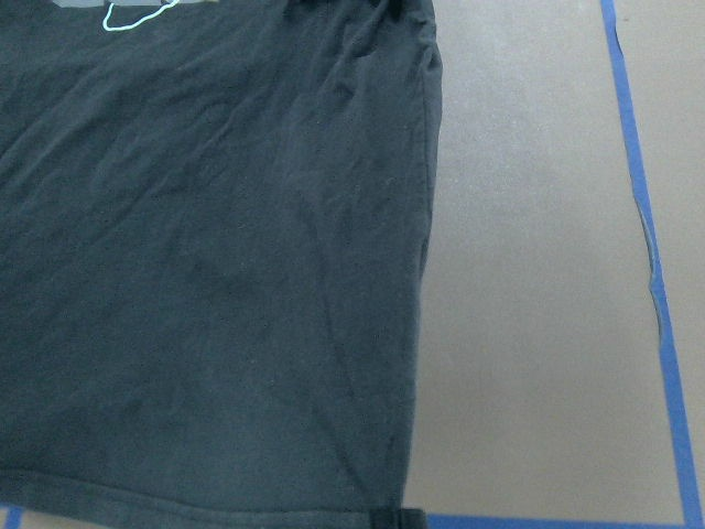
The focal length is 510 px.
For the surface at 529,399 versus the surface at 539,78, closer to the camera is the surface at 529,399.
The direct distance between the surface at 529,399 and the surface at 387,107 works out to 211 mm.
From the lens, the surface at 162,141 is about 375 mm away.
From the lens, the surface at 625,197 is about 341 mm away.
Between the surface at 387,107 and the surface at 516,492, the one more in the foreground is the surface at 516,492.
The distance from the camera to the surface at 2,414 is 302 mm.
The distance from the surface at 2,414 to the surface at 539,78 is 423 mm.
